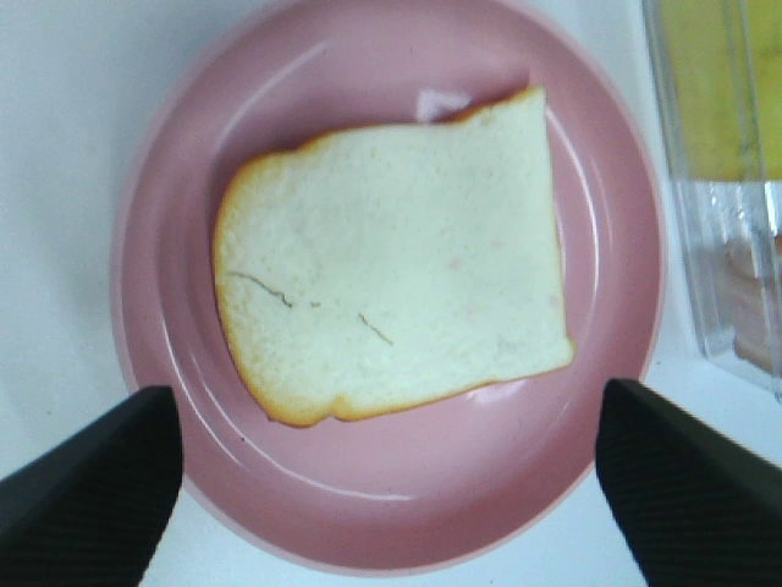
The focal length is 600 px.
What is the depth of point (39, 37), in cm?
19.7
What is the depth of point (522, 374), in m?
0.234
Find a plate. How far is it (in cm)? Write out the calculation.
Position in the image: (419, 488)
Edges: (114, 286), (660, 286)
Size in pixels = 660 - 114 = 546 px
Physical size ≈ 20.5 cm
Depth = focal length × physical size / size in pixels = 600 × 20.5 / 546 = 22.5 cm
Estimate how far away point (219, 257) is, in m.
0.199
